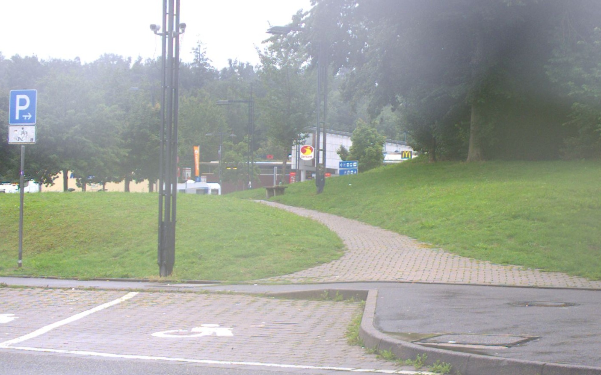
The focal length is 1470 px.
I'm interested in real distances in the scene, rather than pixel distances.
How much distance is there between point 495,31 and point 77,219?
2088 cm

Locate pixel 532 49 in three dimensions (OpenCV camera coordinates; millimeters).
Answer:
(7836, -4622, 49597)

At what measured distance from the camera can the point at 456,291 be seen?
743 inches

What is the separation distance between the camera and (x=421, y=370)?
40.5ft

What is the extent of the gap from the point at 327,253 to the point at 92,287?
4963 millimetres

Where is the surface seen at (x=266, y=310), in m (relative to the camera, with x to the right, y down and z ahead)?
(-0.42, 1.52, 18.20)

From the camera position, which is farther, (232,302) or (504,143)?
(504,143)

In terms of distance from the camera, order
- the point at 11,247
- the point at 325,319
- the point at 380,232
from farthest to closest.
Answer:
1. the point at 380,232
2. the point at 11,247
3. the point at 325,319

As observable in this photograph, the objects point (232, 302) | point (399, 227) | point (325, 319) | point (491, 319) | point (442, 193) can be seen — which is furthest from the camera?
point (442, 193)

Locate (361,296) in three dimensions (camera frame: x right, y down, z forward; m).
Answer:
(0.79, 1.40, 18.98)

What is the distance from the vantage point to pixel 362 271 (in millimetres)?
22695

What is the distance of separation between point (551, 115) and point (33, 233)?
2515cm

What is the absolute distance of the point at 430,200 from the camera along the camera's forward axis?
118 ft

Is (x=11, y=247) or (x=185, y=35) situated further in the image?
(x=11, y=247)

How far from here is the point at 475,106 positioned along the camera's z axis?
49.9 m

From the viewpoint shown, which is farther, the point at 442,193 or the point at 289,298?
the point at 442,193

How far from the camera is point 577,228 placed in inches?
1104

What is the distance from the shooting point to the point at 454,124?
164 feet

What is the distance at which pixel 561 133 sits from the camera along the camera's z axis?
1934 inches

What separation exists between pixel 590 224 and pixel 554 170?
12853mm

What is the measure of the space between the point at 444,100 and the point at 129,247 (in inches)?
952

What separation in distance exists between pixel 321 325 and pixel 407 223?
17.1 m

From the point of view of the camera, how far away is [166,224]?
91.9 ft
